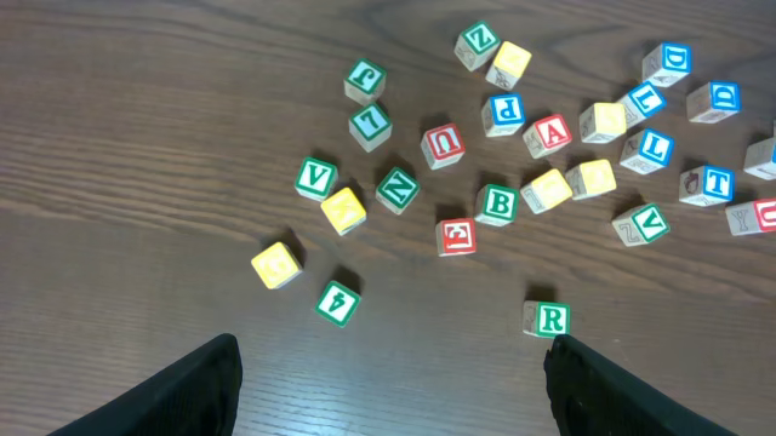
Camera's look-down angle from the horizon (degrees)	80
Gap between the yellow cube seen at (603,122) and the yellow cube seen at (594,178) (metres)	0.03
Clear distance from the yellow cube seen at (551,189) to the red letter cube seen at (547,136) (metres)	0.02
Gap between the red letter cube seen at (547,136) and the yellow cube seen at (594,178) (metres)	0.02
